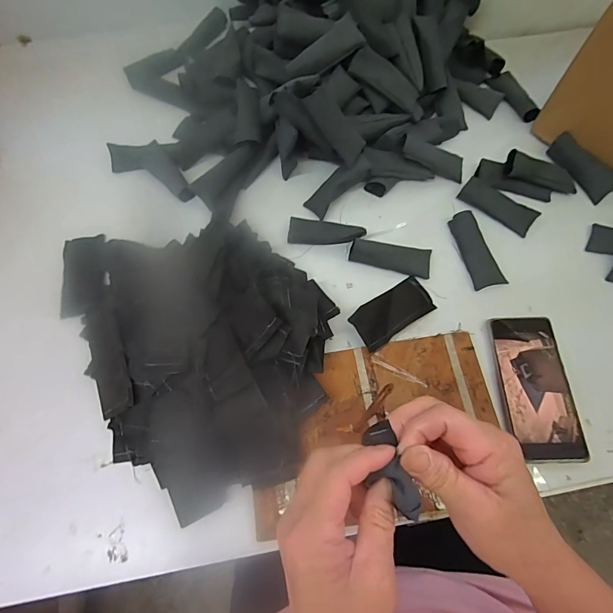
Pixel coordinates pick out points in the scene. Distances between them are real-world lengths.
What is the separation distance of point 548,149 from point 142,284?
59.3cm

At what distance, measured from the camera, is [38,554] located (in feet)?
1.201

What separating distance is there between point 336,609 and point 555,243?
1.650 feet

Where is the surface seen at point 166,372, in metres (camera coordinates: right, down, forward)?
(-0.151, 0.071, 0.392)

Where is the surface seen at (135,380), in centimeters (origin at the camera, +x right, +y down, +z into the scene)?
(-18.4, 8.0, 39.2)

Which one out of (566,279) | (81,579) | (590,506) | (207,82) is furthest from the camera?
(590,506)

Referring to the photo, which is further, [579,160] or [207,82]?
[207,82]

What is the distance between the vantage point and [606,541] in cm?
99.2

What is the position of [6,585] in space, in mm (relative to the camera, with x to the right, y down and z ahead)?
(-292, 272, 355)

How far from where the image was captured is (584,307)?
17.97 inches

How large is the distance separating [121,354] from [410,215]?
41.0 centimetres

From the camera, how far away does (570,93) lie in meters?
0.497

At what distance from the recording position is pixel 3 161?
0.561 m

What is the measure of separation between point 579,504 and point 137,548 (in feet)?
3.895

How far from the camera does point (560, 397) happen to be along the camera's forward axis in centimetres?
40.4

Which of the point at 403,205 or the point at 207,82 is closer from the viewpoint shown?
the point at 403,205

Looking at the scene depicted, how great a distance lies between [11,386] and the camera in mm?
427

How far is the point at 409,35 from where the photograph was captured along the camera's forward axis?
514mm

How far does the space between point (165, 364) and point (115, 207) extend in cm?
28.0

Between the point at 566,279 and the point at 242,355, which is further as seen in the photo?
the point at 566,279

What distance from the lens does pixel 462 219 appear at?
0.486m

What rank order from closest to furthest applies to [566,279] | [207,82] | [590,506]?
[566,279] → [207,82] → [590,506]

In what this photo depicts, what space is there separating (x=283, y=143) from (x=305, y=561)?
18.63 inches
